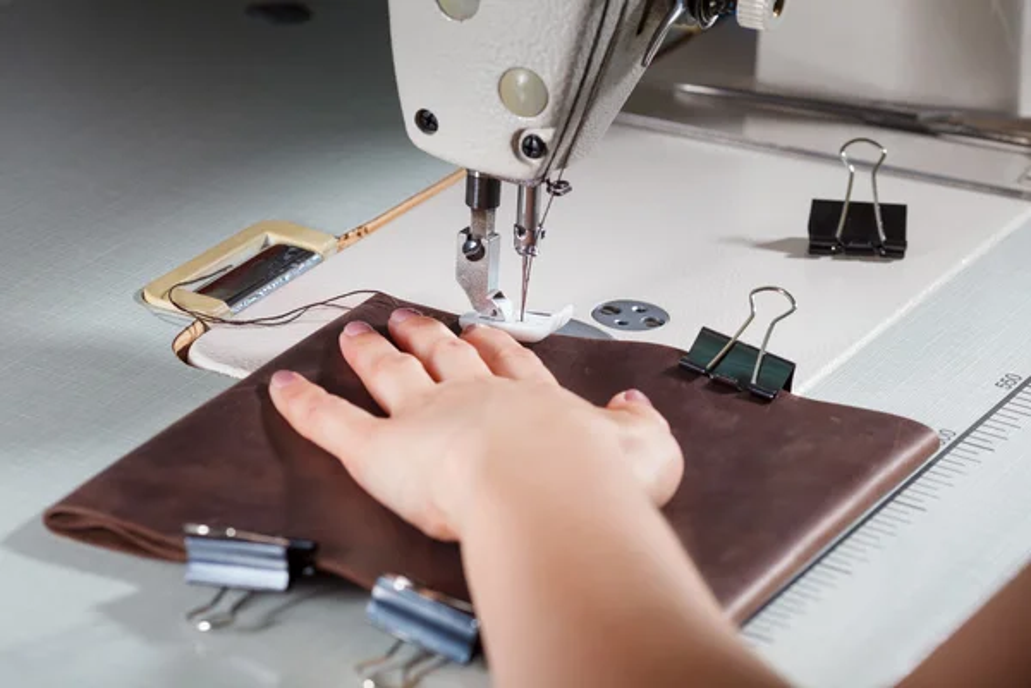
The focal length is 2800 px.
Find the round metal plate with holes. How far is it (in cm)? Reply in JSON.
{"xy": [631, 315], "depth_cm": 85.7}
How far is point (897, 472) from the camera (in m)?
0.75
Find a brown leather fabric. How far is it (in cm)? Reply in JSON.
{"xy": [313, 496], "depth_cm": 72.8}
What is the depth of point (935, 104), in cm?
101.6
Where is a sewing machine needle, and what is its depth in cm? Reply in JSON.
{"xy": [524, 284], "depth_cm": 82.1}
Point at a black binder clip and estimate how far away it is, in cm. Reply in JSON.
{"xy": [241, 568], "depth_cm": 70.6}
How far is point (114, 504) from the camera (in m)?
0.72
